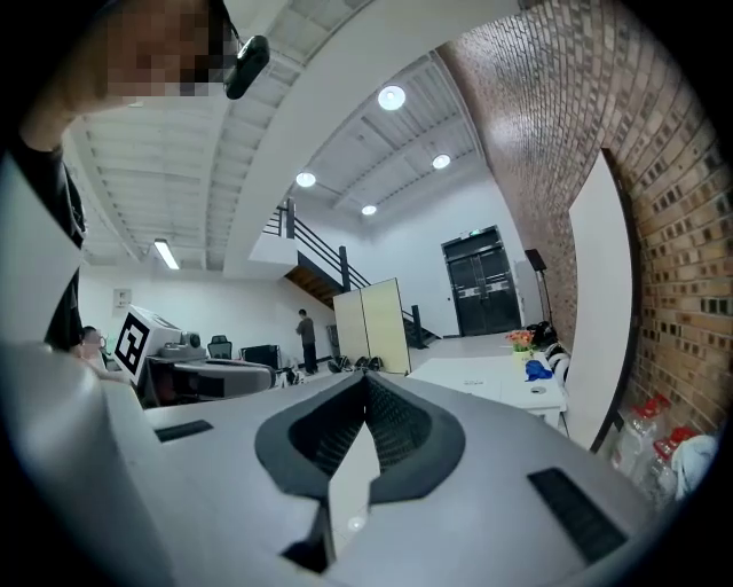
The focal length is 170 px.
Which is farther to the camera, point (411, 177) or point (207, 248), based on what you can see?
point (411, 177)

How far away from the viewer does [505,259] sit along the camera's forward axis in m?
4.409

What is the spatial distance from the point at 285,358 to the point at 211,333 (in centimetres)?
194.1

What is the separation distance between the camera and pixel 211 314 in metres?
3.133

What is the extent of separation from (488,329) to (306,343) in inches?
210.33

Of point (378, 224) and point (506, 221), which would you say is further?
point (378, 224)

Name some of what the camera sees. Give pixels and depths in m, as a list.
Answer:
- table (494, 373): 0.743 m

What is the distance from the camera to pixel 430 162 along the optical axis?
5123 millimetres

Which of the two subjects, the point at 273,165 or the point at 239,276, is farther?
the point at 239,276

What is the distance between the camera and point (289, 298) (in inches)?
184.67

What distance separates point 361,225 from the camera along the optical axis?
758.7cm

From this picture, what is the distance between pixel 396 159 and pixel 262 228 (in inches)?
187.55

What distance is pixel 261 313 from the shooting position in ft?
13.156

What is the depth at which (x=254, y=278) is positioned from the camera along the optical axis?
3.889 metres

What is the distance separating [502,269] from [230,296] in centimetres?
755.5

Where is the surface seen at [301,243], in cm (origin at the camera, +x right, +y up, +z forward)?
(-197.9, 137.0, 496.7)

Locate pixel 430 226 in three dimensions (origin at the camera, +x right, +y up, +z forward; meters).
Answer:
(2.334, 2.297, 5.945)

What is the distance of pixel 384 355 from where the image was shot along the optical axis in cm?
328.9
